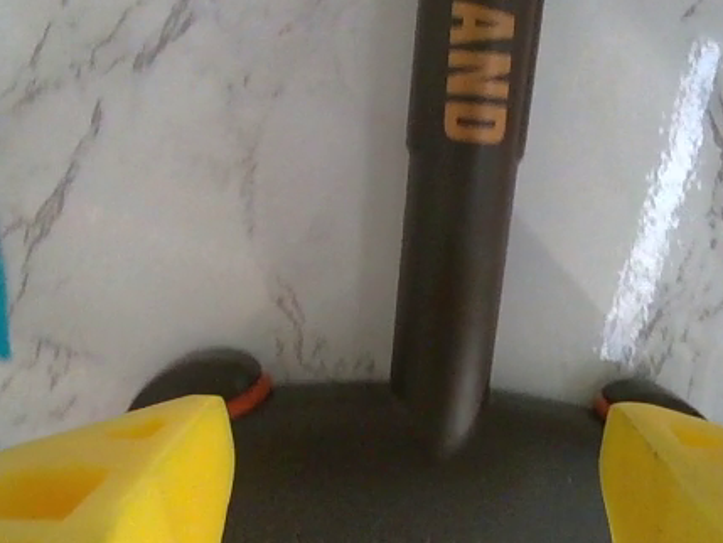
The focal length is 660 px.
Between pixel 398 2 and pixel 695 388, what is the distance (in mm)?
106

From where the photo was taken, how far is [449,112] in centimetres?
11.8

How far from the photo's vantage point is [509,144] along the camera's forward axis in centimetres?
12.0

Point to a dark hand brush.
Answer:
(457, 461)

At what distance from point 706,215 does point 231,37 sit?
108 millimetres

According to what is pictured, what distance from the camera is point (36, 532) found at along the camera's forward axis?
0.211ft

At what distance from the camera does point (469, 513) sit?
12.9cm

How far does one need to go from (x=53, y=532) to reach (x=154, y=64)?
0.320ft

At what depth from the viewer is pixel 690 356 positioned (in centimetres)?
14.2

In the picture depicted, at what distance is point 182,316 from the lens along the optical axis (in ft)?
0.464

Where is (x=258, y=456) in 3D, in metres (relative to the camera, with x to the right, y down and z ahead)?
(-0.019, 0.035, 0.130)

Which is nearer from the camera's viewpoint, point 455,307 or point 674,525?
point 674,525

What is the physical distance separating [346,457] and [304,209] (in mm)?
50

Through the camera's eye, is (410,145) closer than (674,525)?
No

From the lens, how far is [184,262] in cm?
14.0

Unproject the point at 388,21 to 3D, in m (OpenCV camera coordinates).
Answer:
(0.006, -0.052, 0.134)

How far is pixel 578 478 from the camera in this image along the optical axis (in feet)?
0.424
